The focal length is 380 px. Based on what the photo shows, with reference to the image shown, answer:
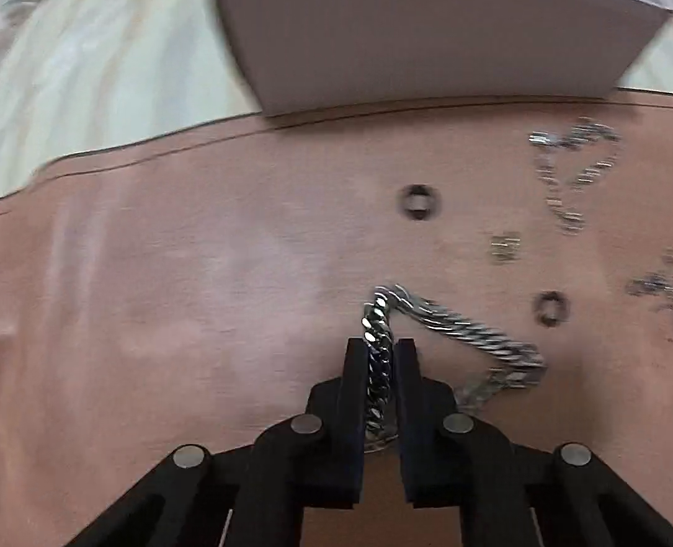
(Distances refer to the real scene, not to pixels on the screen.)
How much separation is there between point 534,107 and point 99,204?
210 mm

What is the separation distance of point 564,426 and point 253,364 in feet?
0.396

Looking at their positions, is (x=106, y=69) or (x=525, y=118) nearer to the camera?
(x=525, y=118)

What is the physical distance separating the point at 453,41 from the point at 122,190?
0.153 metres

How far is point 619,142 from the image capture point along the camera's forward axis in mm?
143

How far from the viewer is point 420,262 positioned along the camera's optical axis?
13.7 cm

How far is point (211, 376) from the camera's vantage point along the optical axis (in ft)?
0.437

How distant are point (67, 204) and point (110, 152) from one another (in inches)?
1.33

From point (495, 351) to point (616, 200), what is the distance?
0.093 metres

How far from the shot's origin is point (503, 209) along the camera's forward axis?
0.140m

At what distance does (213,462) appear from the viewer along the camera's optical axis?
0.073 m

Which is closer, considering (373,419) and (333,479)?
(333,479)

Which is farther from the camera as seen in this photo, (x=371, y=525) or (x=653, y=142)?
(x=653, y=142)

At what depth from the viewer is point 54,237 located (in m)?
0.149

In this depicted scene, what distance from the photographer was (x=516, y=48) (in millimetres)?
117

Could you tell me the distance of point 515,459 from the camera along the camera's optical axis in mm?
64

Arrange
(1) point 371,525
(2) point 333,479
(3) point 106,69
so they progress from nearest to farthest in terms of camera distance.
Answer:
(2) point 333,479, (1) point 371,525, (3) point 106,69

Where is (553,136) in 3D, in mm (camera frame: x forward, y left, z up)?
(145, -98, 62)

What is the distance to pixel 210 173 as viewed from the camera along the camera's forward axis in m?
0.151

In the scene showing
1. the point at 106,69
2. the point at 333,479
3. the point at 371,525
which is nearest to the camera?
the point at 333,479

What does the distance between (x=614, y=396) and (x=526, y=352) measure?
0.048 meters

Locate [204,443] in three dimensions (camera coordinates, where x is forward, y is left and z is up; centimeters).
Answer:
(12.8, 5.1, -6.4)

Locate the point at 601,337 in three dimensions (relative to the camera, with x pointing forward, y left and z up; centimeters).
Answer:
(12.5, -10.6, -2.8)
